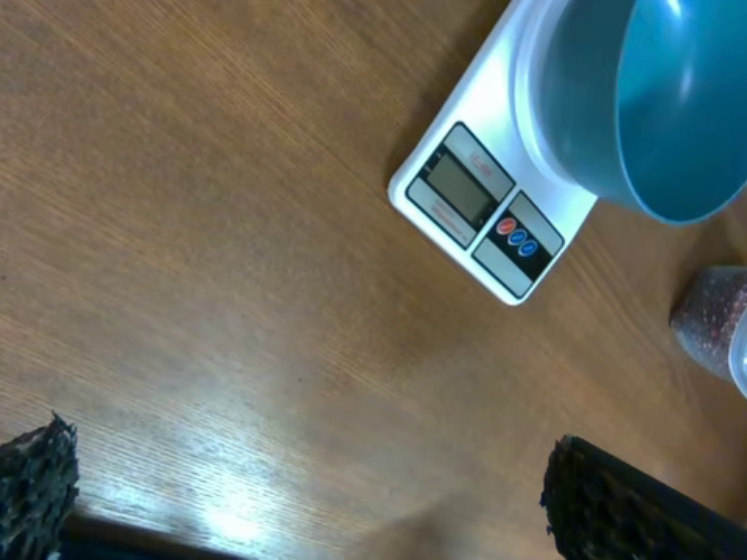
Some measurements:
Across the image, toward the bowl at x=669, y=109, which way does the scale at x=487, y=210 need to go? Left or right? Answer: right
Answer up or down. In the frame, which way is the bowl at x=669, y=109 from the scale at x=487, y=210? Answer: up
